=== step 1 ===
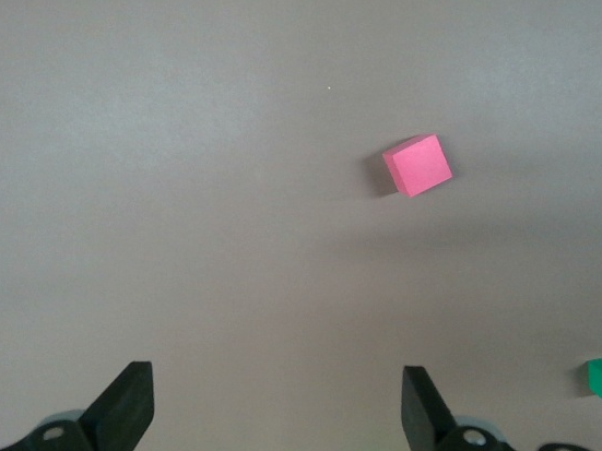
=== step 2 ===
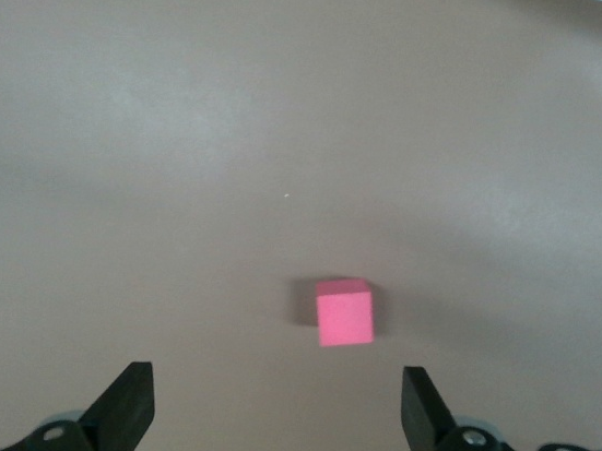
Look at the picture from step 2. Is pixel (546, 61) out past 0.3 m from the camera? yep
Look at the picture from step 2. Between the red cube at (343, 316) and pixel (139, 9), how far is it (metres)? 0.425 m
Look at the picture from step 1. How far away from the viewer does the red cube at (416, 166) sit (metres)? 0.527 m
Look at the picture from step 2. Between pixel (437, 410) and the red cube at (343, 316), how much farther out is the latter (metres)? 0.354 m
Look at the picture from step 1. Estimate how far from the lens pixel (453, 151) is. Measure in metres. 0.582 m
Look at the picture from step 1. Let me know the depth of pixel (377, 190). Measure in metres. 0.593 m
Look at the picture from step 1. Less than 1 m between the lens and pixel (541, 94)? yep
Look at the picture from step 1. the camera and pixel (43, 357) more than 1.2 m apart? nope
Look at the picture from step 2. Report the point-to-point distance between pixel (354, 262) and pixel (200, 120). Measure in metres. 0.253 m
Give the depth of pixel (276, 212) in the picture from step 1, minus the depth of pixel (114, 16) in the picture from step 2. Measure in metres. 0.104 m
